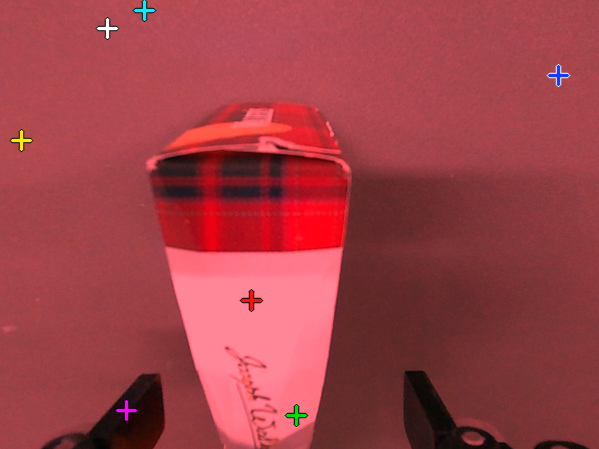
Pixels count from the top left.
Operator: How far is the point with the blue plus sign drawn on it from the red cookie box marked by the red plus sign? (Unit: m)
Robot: 0.166
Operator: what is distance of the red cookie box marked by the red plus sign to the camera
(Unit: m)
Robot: 0.086
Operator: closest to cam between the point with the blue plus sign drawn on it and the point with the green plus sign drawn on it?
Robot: point with the green plus sign drawn on it
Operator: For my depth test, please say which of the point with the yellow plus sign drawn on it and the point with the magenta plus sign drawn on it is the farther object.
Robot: point with the yellow plus sign drawn on it
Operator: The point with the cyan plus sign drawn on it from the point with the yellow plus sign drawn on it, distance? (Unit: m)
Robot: 0.077
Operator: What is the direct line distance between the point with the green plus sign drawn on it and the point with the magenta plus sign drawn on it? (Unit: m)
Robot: 0.055
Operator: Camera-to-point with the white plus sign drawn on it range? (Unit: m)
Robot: 0.169
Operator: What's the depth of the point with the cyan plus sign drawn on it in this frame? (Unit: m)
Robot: 0.167
